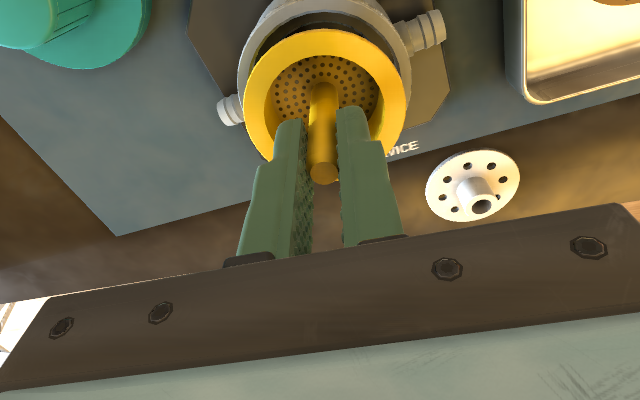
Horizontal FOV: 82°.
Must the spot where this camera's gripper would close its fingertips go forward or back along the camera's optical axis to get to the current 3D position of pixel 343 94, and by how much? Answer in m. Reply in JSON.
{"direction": "forward", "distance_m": 0.029}

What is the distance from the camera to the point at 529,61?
0.723ft

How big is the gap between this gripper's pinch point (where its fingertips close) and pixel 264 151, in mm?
36

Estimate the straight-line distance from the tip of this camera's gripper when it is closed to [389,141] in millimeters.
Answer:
35

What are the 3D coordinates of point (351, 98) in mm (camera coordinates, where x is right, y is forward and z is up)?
(15, 180, 49)

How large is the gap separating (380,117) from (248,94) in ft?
0.197

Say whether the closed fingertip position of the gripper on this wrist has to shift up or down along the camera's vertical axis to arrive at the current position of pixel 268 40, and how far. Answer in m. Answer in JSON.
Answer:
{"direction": "up", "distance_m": 0.048}

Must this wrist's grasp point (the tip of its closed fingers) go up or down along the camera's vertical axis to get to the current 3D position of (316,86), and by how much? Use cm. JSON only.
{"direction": "up", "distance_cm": 2.7}

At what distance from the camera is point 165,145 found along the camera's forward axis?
0.263 m

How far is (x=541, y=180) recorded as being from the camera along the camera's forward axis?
0.950 ft

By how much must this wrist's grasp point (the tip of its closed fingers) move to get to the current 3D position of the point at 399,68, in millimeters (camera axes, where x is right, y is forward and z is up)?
(35, 22, 34)

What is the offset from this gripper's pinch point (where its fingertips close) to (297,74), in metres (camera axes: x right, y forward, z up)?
(-0.012, 0.023, 0.032)

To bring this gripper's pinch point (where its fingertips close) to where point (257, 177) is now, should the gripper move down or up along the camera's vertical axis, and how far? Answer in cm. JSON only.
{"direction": "down", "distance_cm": 1.9}

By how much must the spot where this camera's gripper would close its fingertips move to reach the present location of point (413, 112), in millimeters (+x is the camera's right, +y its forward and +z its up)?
(56, 80, 28)

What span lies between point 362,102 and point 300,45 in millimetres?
50

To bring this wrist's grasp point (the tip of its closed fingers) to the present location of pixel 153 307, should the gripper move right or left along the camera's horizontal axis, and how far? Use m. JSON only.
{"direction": "left", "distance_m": 0.033}

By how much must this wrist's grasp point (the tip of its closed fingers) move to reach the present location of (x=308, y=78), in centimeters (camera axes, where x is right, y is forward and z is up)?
(-0.7, 2.4, 3.1)

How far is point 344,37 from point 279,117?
59 mm

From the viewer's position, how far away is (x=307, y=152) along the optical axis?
0.439 feet

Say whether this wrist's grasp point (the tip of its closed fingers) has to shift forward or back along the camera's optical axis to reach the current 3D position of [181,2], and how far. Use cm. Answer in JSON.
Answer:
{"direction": "forward", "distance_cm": 5.5}
